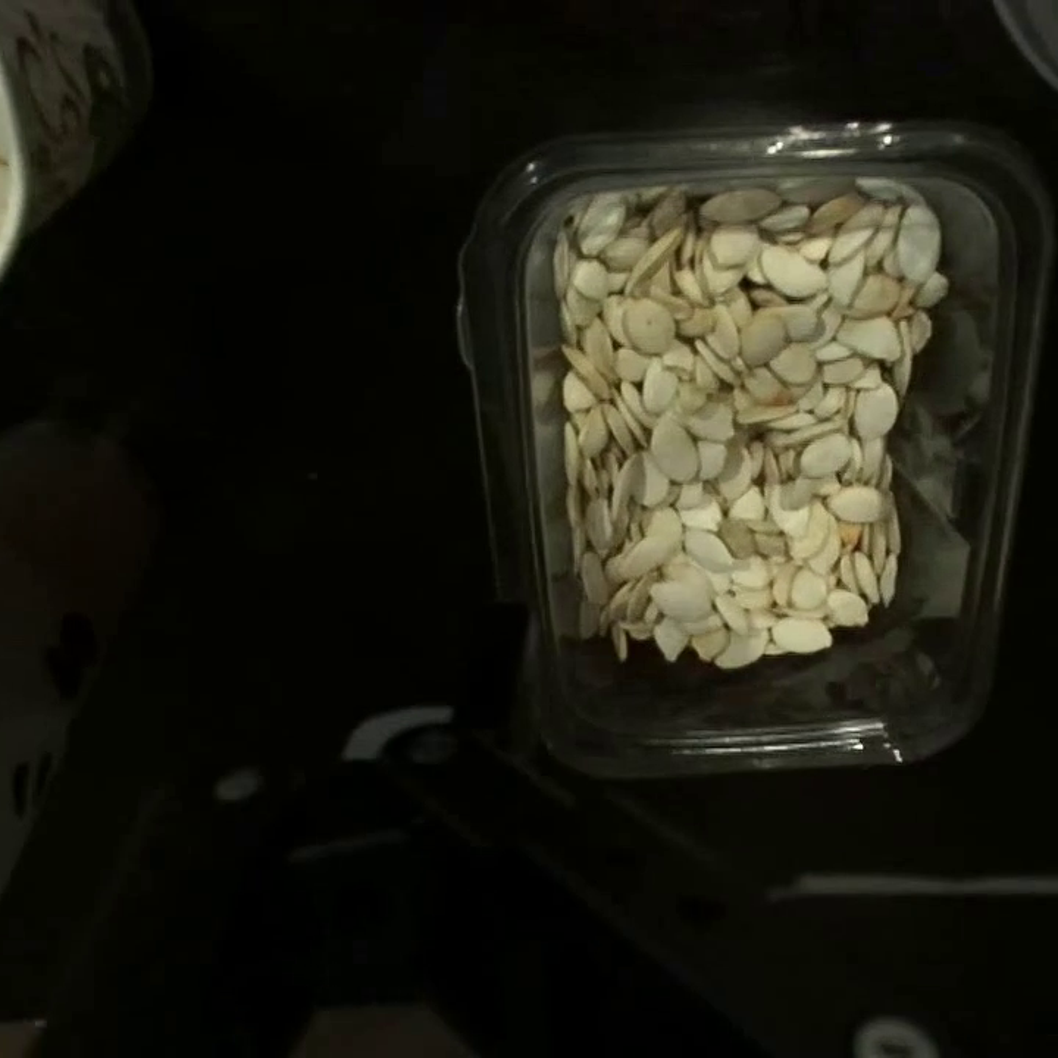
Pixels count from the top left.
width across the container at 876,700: 5.4 inches
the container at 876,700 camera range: 13.1 inches
